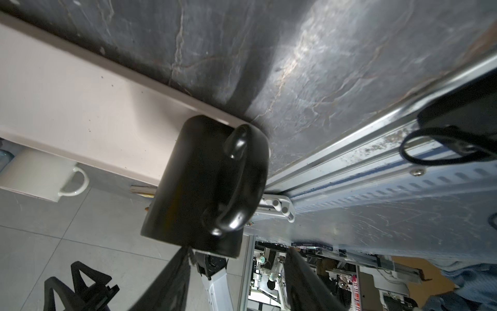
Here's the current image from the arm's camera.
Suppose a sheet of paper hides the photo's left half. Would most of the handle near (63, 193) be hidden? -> yes
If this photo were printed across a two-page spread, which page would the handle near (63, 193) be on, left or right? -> left
